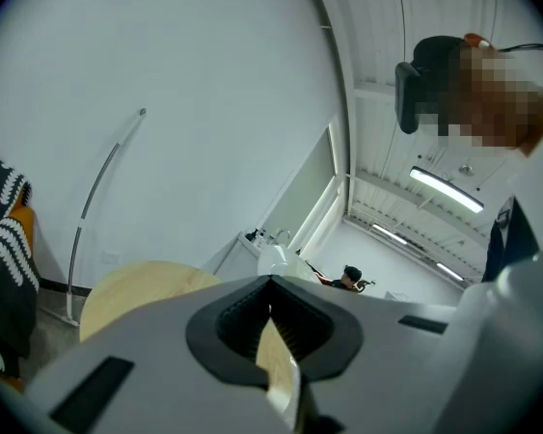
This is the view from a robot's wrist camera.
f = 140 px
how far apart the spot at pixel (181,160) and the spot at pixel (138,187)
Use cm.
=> 23.0
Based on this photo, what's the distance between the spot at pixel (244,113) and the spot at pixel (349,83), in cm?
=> 115.6
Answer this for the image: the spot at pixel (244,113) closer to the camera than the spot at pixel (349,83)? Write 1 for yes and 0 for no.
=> 1
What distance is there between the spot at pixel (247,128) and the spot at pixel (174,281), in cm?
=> 79.6
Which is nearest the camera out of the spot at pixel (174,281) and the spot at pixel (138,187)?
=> spot at pixel (174,281)
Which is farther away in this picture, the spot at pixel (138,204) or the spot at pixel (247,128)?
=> spot at pixel (247,128)
